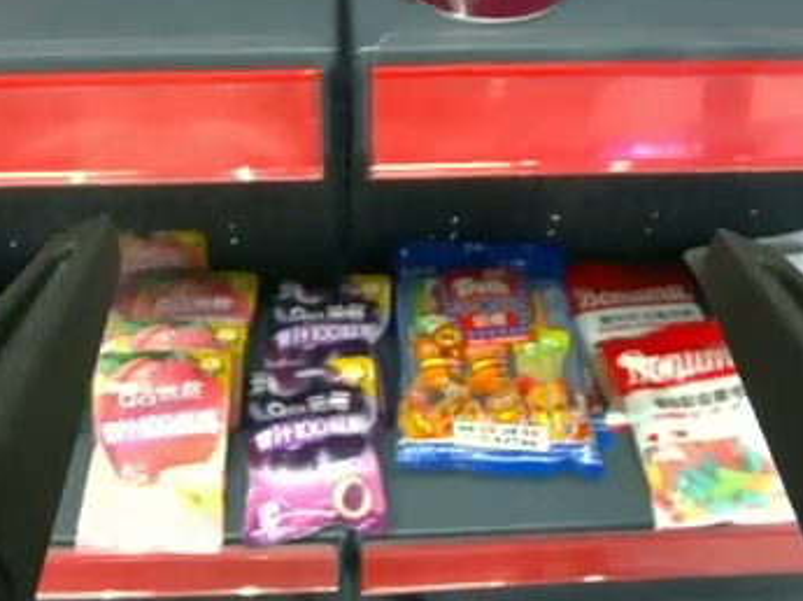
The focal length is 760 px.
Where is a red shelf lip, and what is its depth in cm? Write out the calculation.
Location: (741, 115)
Endpoints: (736, 61), (738, 171)
Apparent span = √((738 − 736)² + (171 − 61)²) = 110 px
Actual span ≈ 3.9 cm
Distance from the camera = focal length × actual span ÷ apparent span = 760 × 3.9 ÷ 110 = 26.9 cm
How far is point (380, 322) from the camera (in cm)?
66.6
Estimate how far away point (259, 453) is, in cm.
58.9
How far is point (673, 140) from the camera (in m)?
0.271
